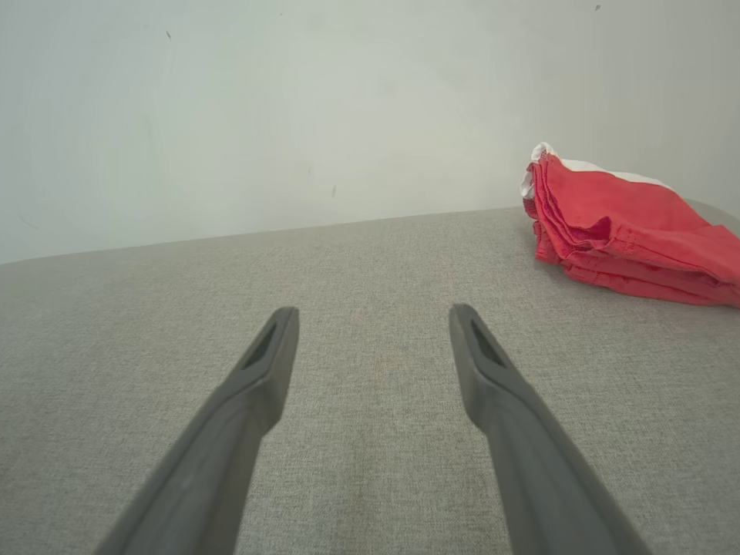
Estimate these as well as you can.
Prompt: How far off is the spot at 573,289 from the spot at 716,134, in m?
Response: 0.484 m

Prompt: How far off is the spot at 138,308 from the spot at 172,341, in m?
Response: 0.076 m

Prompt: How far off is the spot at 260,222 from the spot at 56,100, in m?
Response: 0.349 m

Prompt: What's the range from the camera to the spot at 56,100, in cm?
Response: 60.0 cm

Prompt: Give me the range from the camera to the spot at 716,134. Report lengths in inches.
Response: 20.6 in

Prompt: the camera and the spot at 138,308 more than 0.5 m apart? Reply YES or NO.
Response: NO

